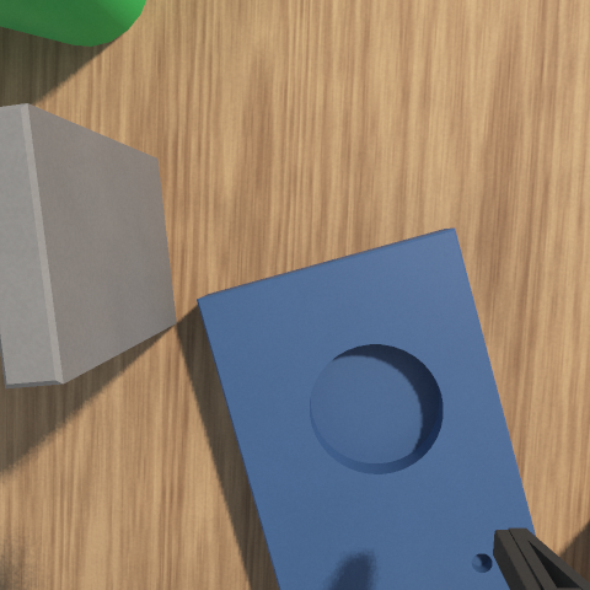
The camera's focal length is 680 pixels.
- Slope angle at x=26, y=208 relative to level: 1°
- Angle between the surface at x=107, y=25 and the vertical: 0°
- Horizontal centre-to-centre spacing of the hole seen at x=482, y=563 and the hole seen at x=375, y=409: 4.2 cm
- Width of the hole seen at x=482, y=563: 0.5 cm
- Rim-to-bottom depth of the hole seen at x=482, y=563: 0.3 cm
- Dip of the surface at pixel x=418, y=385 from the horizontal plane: 0°
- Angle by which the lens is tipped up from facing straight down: 6°
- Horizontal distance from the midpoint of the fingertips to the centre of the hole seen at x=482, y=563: 5.6 cm
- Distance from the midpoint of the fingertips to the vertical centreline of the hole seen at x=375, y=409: 2.9 cm
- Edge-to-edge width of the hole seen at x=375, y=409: 3.0 cm
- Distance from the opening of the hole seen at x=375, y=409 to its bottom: 0.7 cm
